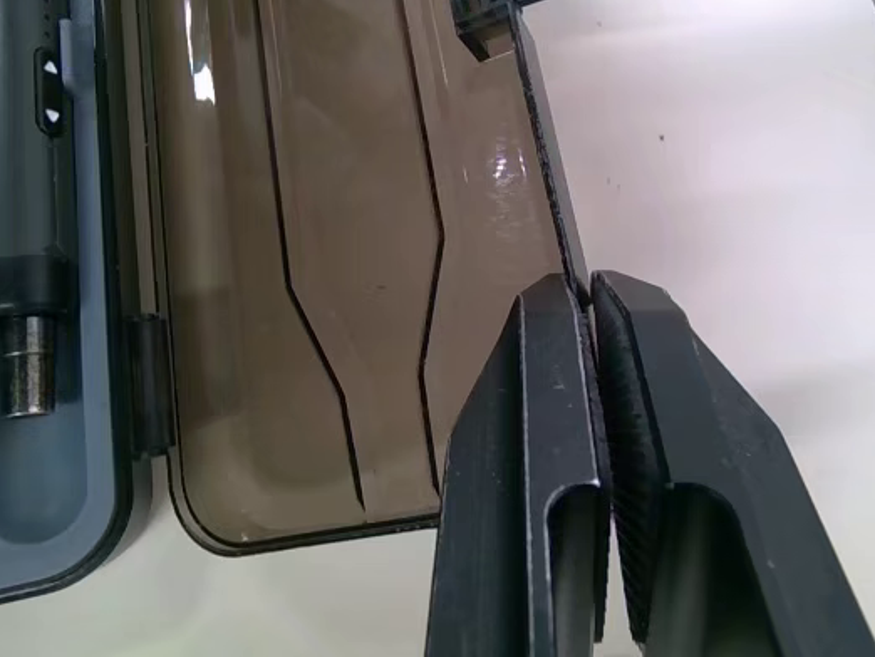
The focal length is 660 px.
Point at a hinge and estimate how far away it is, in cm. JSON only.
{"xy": [148, 386], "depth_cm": 13.3}
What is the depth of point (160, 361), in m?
0.136
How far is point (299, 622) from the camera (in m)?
0.130
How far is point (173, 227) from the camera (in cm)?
14.6
